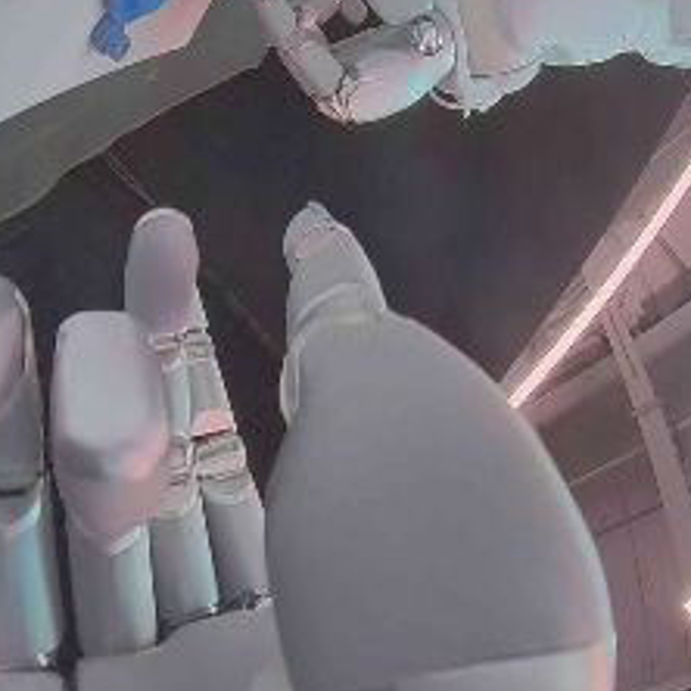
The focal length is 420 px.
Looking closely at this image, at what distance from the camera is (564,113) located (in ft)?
2.863

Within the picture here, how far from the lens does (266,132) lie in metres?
0.855

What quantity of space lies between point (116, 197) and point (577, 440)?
2.786 metres

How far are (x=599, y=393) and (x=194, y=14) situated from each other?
2.879 metres

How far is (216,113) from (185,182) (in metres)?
0.147

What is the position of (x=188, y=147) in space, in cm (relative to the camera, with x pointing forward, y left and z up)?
(84.4, 34.0, 35.3)

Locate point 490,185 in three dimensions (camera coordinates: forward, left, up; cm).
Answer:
(94.8, -34.8, 30.3)

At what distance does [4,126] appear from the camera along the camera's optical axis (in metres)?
0.192

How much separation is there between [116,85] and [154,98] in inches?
4.28

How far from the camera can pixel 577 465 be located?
2.497 metres

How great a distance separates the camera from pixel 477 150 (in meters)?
0.910

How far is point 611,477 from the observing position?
7.830 feet

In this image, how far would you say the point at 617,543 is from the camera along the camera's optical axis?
87.02 inches

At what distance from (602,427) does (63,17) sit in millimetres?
2945

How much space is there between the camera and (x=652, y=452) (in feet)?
6.030

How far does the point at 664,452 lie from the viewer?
5.863 feet

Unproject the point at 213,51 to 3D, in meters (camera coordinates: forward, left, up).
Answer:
(0.471, 0.162, 0.305)
